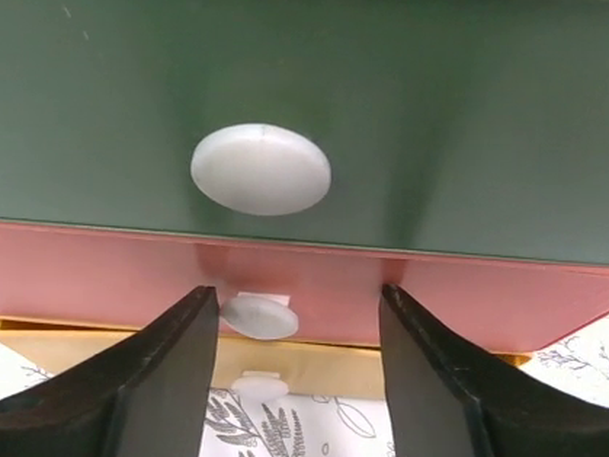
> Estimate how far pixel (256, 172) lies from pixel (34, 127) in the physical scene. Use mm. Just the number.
36
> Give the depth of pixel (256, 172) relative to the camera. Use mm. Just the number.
91
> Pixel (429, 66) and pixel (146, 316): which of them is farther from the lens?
pixel (146, 316)
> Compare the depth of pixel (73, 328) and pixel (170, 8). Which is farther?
pixel (73, 328)
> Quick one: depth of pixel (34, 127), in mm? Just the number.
91
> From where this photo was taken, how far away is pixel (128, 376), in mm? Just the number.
86
